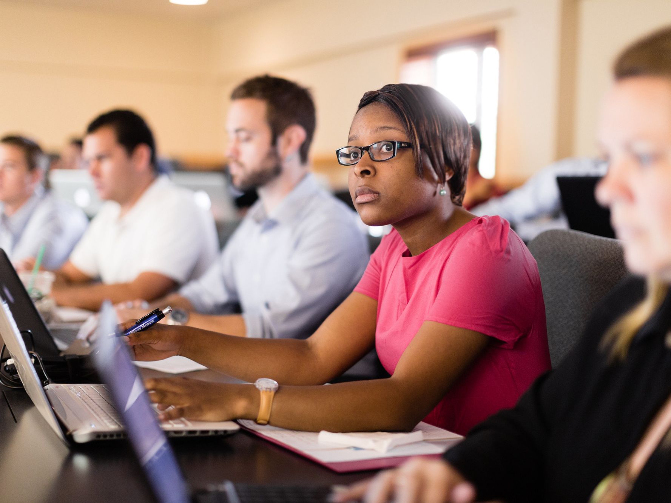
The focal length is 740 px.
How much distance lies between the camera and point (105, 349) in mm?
790

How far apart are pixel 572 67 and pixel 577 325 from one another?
4.17 meters

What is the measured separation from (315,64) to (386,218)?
21.4ft

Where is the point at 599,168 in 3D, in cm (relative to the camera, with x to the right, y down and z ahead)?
(121, -38, 340)

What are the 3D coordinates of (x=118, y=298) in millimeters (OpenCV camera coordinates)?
(-697, 152, 2350)

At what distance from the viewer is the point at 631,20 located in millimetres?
4582

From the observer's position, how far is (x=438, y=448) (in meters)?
0.95

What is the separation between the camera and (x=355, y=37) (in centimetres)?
678

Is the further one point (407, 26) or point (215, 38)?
point (215, 38)

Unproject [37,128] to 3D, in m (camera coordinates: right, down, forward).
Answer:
(-3.39, -1.41, 8.32)

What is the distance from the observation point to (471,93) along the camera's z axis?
228 inches

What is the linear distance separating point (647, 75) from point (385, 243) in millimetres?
863

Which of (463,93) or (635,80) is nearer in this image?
(635,80)

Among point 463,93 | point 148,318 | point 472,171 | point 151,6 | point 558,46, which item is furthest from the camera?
point 151,6

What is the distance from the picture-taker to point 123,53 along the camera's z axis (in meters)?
8.71

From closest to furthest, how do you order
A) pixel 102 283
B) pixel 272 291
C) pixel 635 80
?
pixel 635 80
pixel 272 291
pixel 102 283

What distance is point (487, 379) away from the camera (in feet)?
3.86

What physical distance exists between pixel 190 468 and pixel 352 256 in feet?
3.96

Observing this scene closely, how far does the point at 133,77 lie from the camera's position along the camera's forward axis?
884cm

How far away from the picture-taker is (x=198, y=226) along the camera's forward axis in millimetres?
2631

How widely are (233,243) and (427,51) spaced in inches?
166

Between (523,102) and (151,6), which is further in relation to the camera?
(151,6)

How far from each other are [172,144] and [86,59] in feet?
4.61
